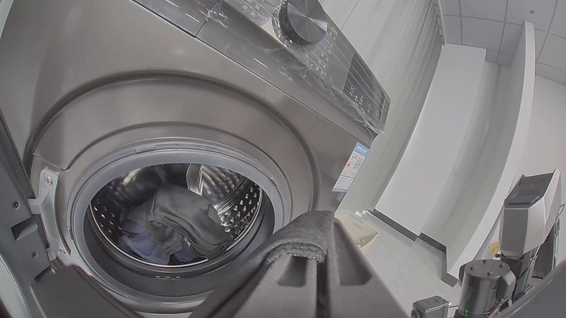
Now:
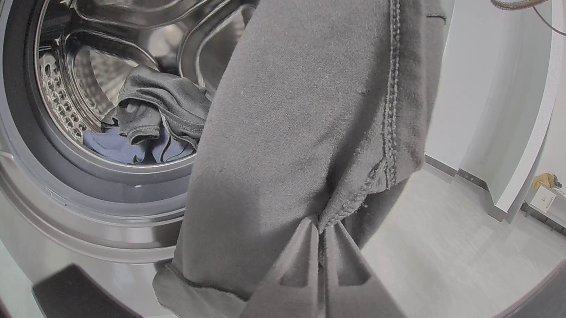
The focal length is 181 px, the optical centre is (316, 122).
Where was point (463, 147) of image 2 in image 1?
[425, 214]
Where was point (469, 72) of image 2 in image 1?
[438, 145]
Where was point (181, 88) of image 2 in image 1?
[198, 221]
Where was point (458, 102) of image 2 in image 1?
[425, 173]
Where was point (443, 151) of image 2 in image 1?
[406, 217]
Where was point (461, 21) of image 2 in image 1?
[436, 97]
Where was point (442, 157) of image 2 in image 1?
[405, 222]
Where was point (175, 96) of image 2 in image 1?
[194, 229]
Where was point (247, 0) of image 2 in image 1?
hidden
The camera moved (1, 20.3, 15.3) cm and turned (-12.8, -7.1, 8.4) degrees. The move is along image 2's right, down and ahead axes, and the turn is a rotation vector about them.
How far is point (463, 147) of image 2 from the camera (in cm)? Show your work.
Same point in image 1: (425, 214)
Lens distortion: too large to triangulate
Estimated depth ≈ 170.2 cm
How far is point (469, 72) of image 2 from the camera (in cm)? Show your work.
Same point in image 1: (438, 145)
Lens distortion: too large to triangulate
Estimated depth ≈ 166.5 cm
